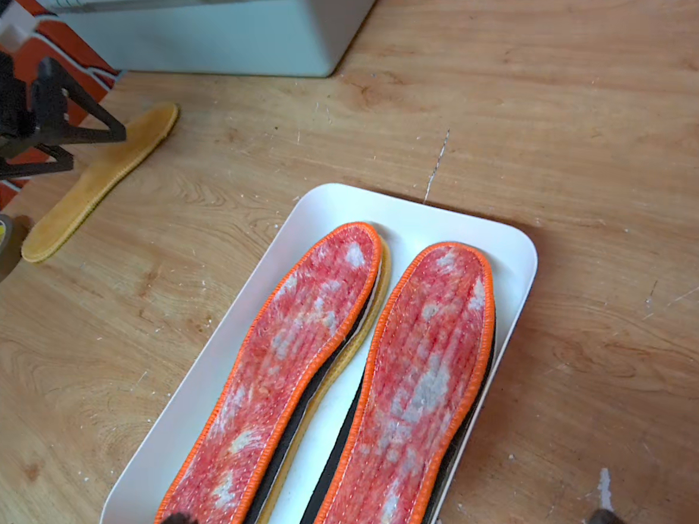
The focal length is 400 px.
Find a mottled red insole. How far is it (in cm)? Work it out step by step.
Pixel: (427, 363)
Endpoints: (345, 445), (436, 477)
Apparent span = √((436 − 345)² + (477 − 445)²) = 96 px
True span ≈ 5.5 cm
Distance from the camera = focal length × true span / apparent span = 400 × 5.5 / 96 = 22.9 cm
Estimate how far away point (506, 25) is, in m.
0.411
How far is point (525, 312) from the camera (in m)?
0.270
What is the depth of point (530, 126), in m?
0.343
